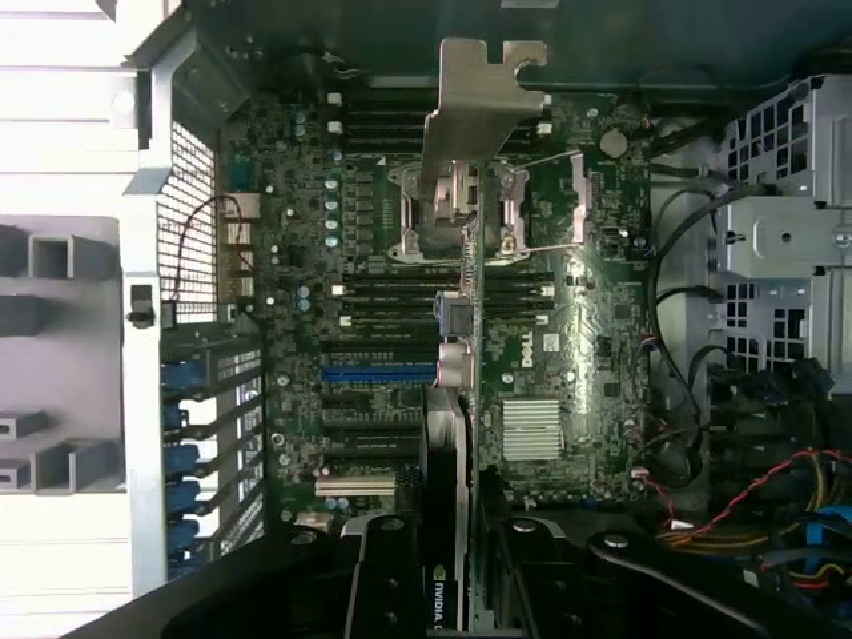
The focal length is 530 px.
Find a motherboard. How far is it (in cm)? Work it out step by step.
Location: (341, 298)
Endpoints: (253, 315), (642, 294)
Span in the image = sqrt((642 - 253)^2 + (315 - 294)^2) = 390 px
Real span: about 28.7 cm
Depth = focal length * real span / span in the image = 530 * 28.7 / 390 = 39.0 cm
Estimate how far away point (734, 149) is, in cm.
38.6
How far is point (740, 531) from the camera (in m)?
0.313
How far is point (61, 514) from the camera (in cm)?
40.0
